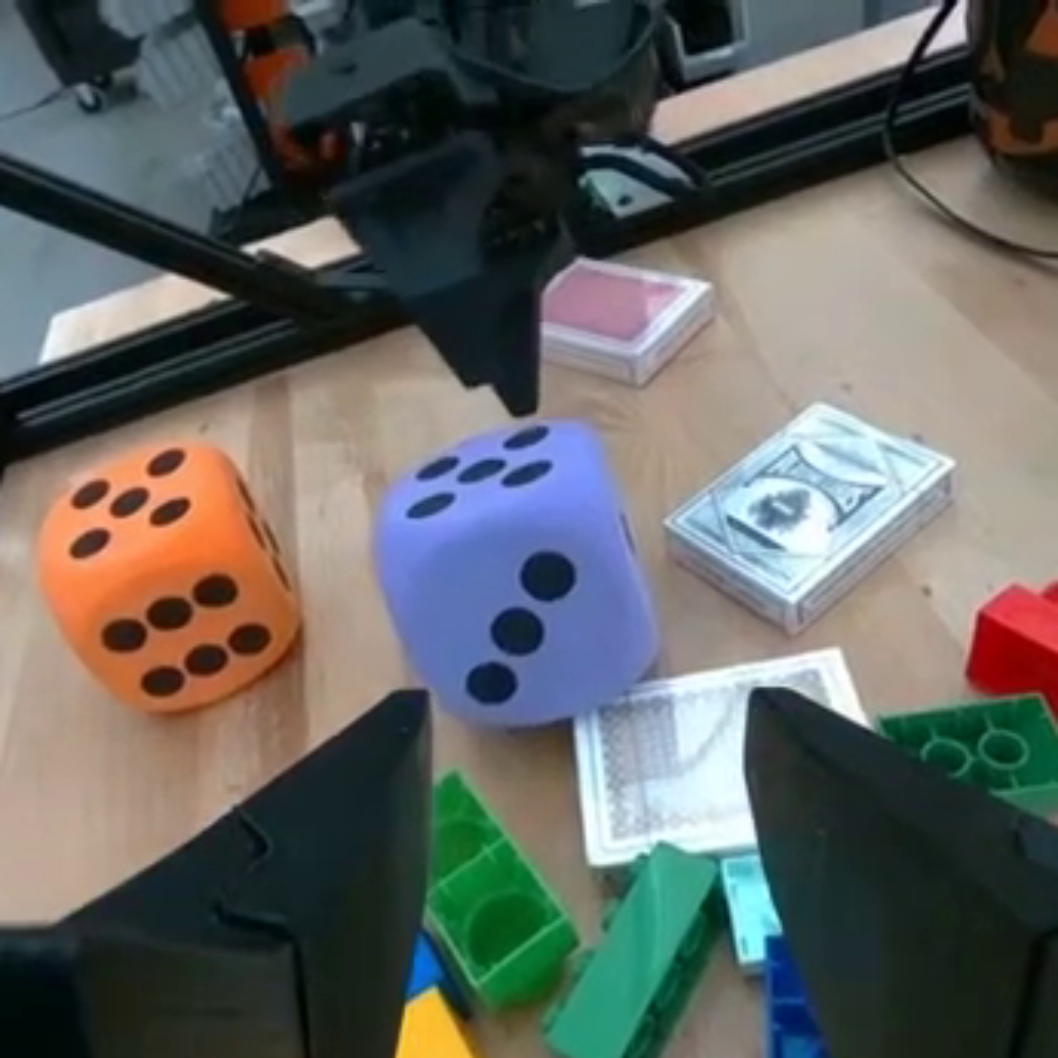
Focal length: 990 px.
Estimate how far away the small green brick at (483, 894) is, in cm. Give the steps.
Real size ≈ 3.1 cm
Edges: (437, 932), (526, 861)
Apparent size = √((526 - 437)² + (932 - 861)²) = 114 px
Distance from the camera = focal length · real size / apparent size = 990 · 3.1 / 114 = 26.9 cm
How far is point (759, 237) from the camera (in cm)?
54.7
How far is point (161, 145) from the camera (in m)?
3.307
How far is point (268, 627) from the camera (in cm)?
39.8
